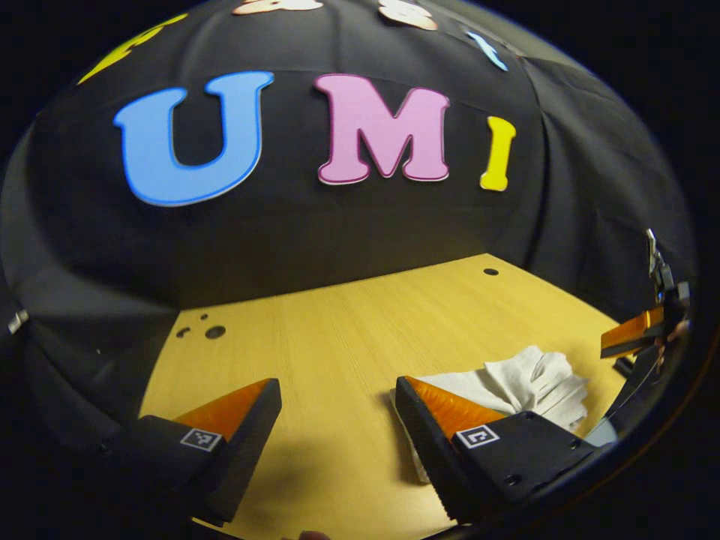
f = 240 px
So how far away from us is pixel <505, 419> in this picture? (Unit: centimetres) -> 6.9 centimetres
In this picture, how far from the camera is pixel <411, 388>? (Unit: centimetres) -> 12.3 centimetres
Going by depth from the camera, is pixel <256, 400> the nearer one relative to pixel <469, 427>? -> no
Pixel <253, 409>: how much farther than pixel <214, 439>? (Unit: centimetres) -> 3.7 centimetres
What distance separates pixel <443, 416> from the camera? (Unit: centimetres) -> 8.7 centimetres
